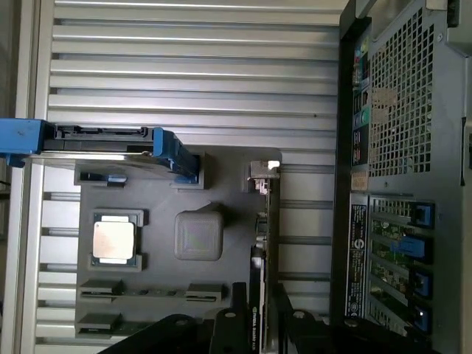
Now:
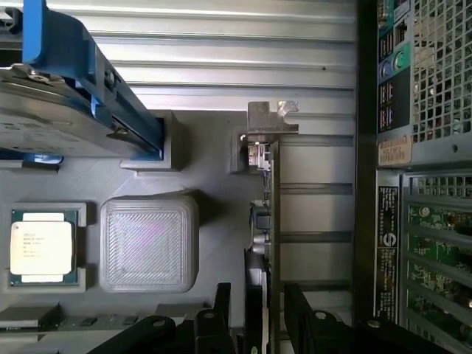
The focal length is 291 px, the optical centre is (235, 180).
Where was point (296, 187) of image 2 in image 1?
[292, 203]
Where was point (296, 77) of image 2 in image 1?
[294, 122]
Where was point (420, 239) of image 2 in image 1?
[382, 244]
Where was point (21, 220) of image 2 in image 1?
[100, 220]
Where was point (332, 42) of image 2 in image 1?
[322, 96]
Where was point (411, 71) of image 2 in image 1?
[369, 127]
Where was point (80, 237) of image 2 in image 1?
[138, 233]
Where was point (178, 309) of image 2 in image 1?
[204, 287]
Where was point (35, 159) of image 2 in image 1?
[109, 179]
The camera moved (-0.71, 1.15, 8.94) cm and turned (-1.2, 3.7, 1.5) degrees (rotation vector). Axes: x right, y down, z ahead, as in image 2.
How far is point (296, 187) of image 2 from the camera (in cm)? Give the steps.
Same point in image 1: (292, 203)
Lens distortion: small
With the camera's turn undone = (292, 203) rotated by (1.2, -3.7, -1.5) degrees = (273, 195)
Parallax in x = 273 - 296 = -23 px
Pixels from centre = 273 - 235 = 38 px
Depth = (focal length * move right - pixels from centre * move ahead) / parallax = (291 * (-0.71) - 38 * 8.94) / (-23) = (-206.61 - 339.72) / (-23) = -546.33 / (-23) = 23.8 cm
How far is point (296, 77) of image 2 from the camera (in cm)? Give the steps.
Same point in image 1: (294, 122)
Lens distortion: small
With the camera's turn undone = (294, 122) rotated by (1.2, -3.7, -1.5) degrees = (273, 115)
Parallax in y = 115 - 77 = 38 px
Pixels from centre = 115 - 180 = -65 px
Depth = (focal length * move down - pixels from centre * move ahead) / parallax = (291 * 1.15 - (-65) * 8.94) / 38 = (334.65 - (-581.1)) / 38 = 915.75 / 38 = 24.1 cm
